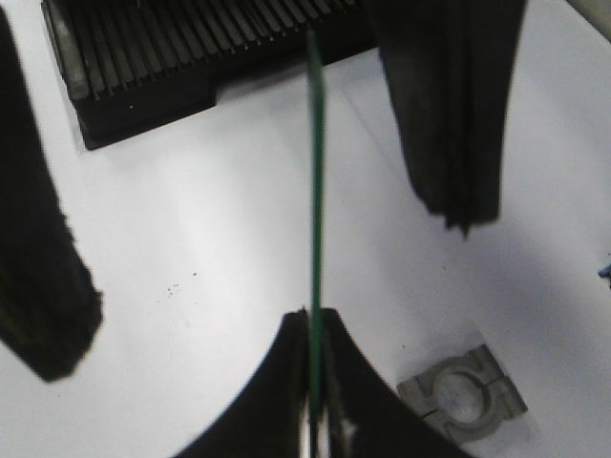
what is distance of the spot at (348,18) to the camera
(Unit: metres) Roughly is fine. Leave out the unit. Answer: 0.34
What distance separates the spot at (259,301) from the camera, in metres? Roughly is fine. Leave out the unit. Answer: 0.27
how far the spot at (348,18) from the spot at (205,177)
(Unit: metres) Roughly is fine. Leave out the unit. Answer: 0.15
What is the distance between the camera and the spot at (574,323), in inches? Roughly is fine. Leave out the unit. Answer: 10
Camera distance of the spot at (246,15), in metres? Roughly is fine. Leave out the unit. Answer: 0.33
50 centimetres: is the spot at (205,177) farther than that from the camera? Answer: no
